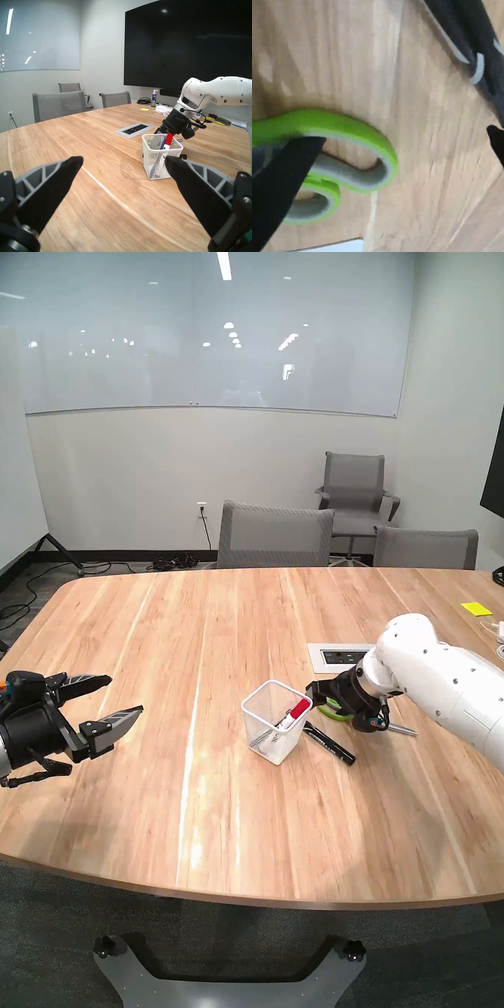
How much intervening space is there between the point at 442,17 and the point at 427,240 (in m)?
0.26

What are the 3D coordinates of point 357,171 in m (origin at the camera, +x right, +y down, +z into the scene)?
(-0.011, 0.024, 0.152)

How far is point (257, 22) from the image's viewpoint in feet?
0.28

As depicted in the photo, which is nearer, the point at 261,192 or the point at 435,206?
the point at 261,192

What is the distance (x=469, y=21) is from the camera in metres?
0.08

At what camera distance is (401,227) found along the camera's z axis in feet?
0.79

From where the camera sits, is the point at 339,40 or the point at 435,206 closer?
the point at 339,40

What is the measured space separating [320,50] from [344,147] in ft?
0.19

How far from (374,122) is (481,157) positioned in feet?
0.31

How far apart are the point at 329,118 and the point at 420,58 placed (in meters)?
0.04

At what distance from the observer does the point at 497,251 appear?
0.46 metres

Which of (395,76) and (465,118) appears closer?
(395,76)

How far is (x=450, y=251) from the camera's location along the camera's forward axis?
1.161ft

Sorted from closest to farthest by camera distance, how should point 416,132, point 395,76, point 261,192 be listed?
point 261,192
point 395,76
point 416,132

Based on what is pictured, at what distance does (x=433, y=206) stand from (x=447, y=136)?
0.09m

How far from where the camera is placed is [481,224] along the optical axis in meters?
0.30

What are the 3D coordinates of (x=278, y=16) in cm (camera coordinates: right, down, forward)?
(-3.3, -3.4, 8.4)

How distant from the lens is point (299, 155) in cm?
10.3

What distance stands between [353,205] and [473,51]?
0.443 feet

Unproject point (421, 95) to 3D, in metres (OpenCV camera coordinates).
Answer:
(0.020, -0.014, 0.128)

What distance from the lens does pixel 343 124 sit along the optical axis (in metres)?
0.12

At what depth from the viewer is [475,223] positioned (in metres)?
0.30

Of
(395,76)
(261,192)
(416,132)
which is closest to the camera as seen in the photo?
(261,192)
